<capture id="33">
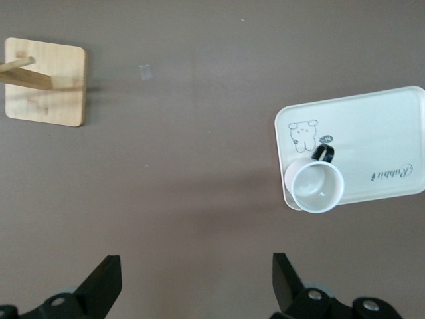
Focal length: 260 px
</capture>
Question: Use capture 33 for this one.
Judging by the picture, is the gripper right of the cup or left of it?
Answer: Left.

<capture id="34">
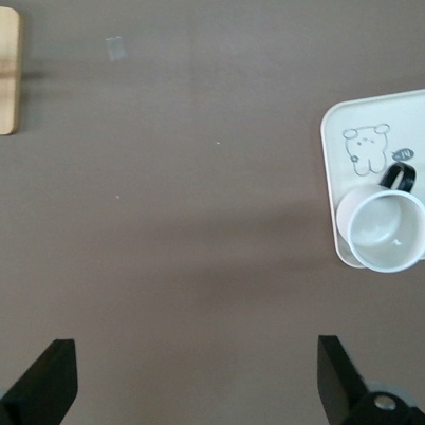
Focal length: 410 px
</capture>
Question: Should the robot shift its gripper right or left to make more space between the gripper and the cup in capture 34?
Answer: Left.

